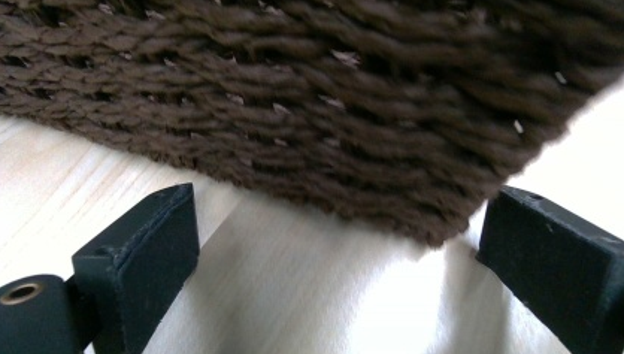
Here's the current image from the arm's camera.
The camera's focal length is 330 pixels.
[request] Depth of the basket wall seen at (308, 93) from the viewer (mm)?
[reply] 69 mm
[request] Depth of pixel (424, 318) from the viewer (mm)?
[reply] 93 mm
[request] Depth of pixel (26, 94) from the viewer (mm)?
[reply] 105 mm
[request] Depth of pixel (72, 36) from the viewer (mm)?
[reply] 77 mm
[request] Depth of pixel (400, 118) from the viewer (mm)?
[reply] 66 mm
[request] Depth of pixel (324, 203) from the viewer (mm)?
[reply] 104 mm
